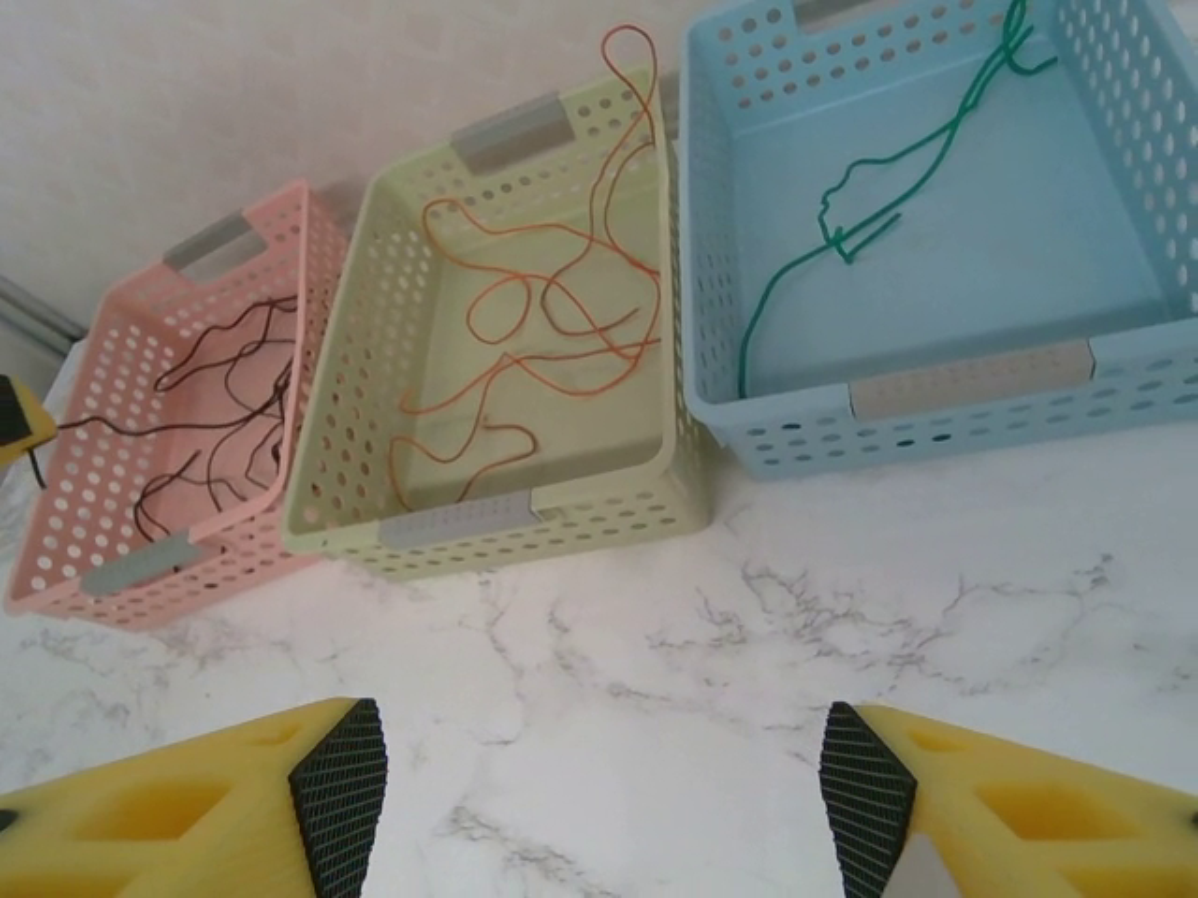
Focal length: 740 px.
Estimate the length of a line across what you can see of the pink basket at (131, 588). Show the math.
Physical size ≈ 30.7 cm
Opposite edges: (152, 627), (211, 227)
Apparent size = √((211 - 152)² + (627 - 227)²) = 404 px
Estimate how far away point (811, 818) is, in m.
0.288
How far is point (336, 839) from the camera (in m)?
0.080
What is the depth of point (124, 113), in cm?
56.2
